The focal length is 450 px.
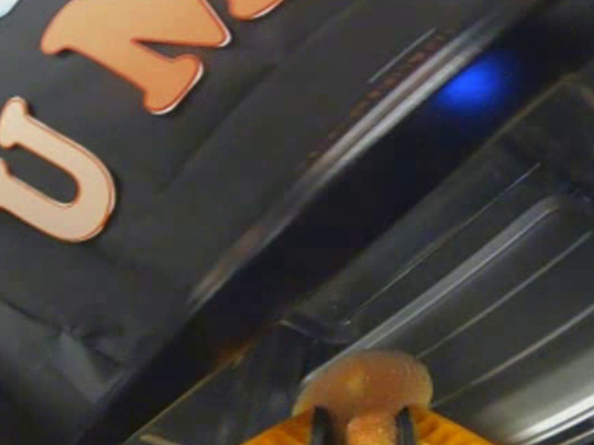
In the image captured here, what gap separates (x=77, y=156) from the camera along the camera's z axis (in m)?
0.67

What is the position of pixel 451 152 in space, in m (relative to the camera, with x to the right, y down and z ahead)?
(0.030, -0.017, 0.086)

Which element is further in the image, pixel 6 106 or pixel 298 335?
pixel 6 106

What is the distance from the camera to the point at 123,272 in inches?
30.89

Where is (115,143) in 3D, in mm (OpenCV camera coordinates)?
(-287, -143, 660)

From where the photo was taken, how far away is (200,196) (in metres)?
0.68

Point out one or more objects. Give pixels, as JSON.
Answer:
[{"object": "tray", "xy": [543, 318]}]

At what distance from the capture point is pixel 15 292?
0.82 meters

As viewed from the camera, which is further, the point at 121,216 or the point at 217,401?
the point at 121,216

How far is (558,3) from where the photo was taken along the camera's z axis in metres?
0.07

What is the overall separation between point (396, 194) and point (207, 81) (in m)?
0.58

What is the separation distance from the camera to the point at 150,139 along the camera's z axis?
2.143 feet

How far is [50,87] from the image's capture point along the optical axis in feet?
2.03

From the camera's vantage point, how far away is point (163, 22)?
1.828ft

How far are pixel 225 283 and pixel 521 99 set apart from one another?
0.256 feet

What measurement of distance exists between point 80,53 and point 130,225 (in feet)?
1.10

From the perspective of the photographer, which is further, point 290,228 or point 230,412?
point 230,412
